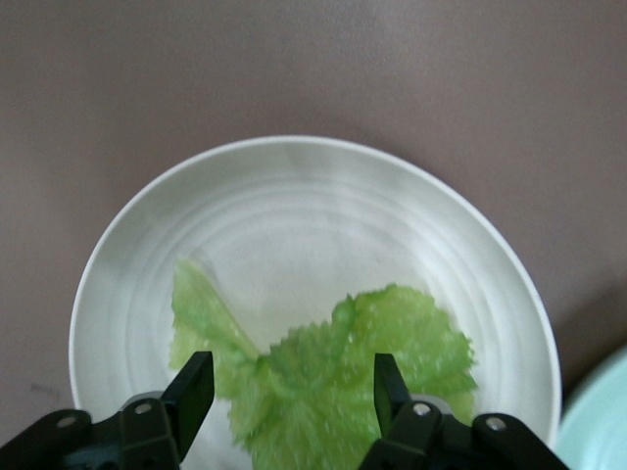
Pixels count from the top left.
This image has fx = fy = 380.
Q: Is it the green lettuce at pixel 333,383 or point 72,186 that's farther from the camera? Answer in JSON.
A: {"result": "point 72,186"}
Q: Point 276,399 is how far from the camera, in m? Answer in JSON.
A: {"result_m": 0.182}
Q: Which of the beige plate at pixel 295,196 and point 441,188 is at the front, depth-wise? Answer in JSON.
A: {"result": "point 441,188"}
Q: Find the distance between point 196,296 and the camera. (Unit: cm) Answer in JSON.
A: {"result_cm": 18.8}
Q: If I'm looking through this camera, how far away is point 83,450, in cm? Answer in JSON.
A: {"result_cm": 10.1}
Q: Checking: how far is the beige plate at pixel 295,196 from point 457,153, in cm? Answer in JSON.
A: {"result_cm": 7.8}
